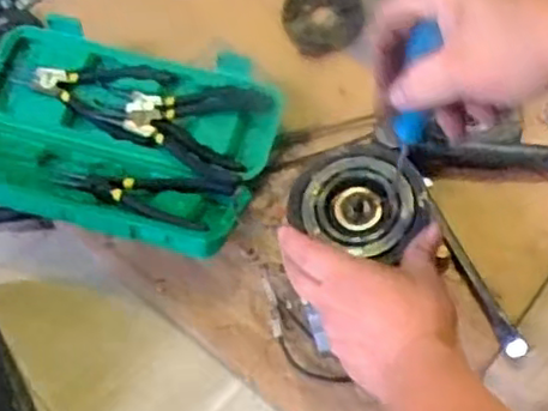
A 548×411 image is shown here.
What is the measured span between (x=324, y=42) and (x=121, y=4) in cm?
24.8

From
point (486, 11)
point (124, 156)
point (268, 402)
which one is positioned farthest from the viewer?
point (124, 156)

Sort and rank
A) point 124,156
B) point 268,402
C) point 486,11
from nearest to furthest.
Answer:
point 486,11 < point 268,402 < point 124,156

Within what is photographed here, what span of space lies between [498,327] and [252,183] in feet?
0.912

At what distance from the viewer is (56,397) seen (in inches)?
29.75

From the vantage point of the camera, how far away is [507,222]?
743 mm

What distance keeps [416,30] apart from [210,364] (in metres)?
0.414

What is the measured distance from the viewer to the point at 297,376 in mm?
718

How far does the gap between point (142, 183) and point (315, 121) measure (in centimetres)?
19.0

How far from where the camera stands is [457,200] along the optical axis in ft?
2.461

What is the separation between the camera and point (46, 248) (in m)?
0.801

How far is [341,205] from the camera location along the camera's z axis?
1.917 feet

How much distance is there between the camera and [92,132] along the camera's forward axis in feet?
2.655

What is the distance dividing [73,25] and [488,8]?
0.551m

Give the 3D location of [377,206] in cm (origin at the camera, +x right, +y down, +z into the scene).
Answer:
(7.7, 0.1, 58.4)

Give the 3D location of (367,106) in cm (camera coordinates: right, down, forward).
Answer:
(10.0, -10.7, 83.0)

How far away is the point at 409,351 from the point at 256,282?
1.022 ft

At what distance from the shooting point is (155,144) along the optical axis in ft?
2.583

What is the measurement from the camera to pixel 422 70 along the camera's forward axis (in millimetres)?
414

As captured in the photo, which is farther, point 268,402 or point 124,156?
point 124,156

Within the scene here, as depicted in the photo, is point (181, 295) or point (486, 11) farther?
point (181, 295)

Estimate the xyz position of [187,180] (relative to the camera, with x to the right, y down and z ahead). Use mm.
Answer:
(-80, -25, 768)
